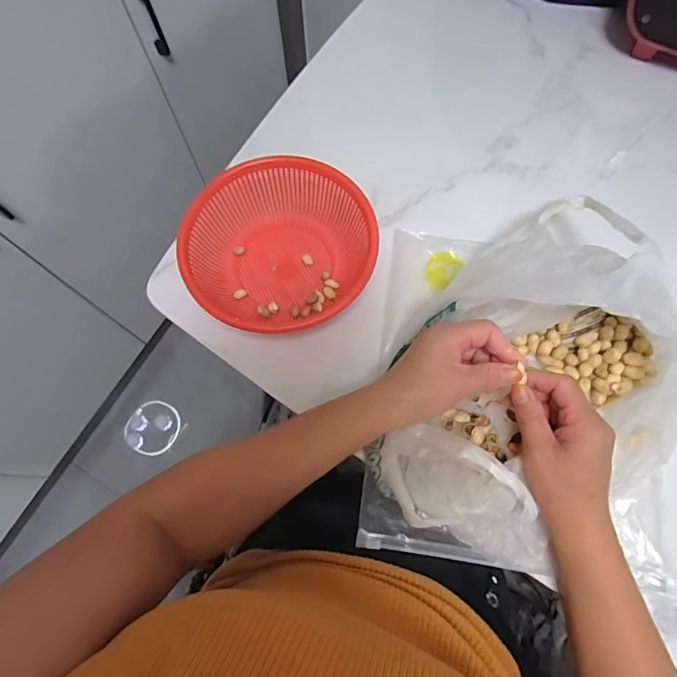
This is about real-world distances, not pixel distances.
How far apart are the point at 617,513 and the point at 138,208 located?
0.941 meters

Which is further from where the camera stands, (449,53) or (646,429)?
(449,53)

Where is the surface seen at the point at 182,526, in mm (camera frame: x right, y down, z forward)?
(-111, 134, 311)

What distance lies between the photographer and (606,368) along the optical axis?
388 mm

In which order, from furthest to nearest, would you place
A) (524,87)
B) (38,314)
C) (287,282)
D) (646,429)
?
(38,314)
(524,87)
(287,282)
(646,429)

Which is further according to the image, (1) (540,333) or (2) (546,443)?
(1) (540,333)

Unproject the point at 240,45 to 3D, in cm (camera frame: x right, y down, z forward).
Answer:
(-20.6, -61.8, 92.0)

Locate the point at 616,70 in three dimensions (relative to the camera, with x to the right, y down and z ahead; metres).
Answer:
(0.340, -0.328, 0.533)

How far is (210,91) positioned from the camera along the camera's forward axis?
0.903 m

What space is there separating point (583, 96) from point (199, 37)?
0.683m

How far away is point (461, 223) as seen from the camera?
0.462m

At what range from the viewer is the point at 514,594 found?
44.2 cm

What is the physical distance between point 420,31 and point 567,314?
1.381 feet

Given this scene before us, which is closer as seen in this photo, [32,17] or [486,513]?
[486,513]

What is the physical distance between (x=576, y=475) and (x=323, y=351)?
0.237m

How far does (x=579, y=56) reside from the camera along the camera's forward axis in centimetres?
54.4

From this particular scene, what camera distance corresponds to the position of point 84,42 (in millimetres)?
649

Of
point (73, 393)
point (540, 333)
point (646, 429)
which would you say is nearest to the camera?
point (646, 429)

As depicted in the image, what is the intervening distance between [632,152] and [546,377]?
0.328 metres

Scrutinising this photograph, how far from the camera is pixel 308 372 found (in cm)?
42.4

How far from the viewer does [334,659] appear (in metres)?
0.227

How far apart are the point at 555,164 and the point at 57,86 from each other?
0.709 meters

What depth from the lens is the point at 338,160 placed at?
49.1 cm
